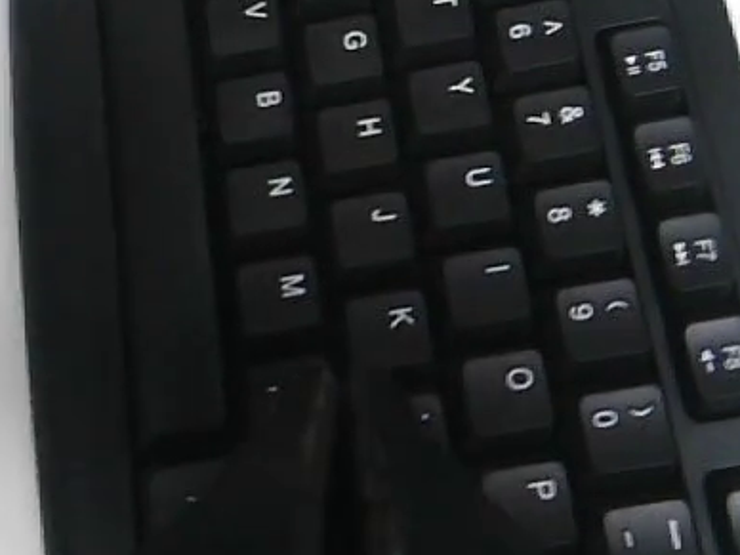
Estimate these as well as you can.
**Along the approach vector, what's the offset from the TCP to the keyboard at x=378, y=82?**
8.2 centimetres more.

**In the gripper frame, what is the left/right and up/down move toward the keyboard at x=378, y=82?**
Go 0.9 centimetres to the right and 3.5 centimetres up.

